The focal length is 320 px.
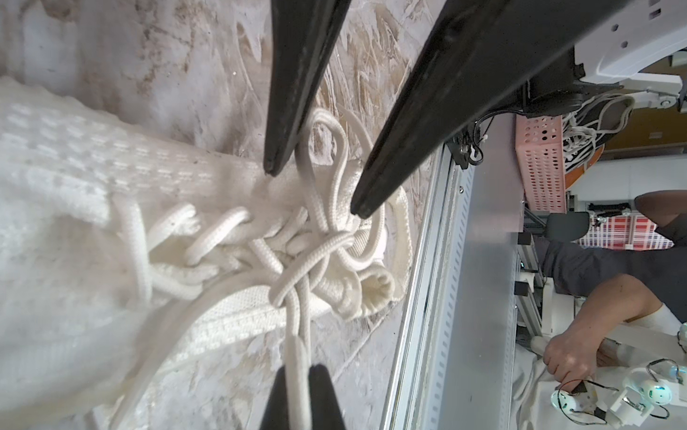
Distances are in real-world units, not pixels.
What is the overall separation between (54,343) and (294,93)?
79 millimetres

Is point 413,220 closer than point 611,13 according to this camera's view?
No

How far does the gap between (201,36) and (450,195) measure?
0.36 metres

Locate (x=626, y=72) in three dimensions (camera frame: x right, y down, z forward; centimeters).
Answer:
(25.5, -12.4, 32.4)

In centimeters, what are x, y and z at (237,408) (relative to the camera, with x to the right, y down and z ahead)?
(-5.5, 9.1, 15.9)

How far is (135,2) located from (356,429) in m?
0.28

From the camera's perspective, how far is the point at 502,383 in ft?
2.16

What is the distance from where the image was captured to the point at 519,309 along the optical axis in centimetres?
82.4

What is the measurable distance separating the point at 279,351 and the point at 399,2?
0.31 metres

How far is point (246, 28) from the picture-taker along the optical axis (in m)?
0.16

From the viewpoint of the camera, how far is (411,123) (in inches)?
3.09

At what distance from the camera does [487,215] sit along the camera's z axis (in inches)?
23.01

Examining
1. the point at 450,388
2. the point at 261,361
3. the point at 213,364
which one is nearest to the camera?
the point at 213,364

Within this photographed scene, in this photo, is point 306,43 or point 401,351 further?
point 401,351

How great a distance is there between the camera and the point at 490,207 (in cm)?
60.2

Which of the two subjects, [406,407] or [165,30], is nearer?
[165,30]

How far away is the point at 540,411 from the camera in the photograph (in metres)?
0.93

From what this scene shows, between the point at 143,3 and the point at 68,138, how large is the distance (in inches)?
3.32

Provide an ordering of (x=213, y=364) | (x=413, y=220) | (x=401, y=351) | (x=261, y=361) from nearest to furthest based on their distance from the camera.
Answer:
(x=213, y=364), (x=261, y=361), (x=401, y=351), (x=413, y=220)

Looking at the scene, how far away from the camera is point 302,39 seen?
6.8cm

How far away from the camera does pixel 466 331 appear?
47.2 cm

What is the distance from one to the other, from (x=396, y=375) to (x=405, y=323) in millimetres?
43

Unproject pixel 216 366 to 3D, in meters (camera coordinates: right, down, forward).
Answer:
(-0.062, 0.068, 0.149)
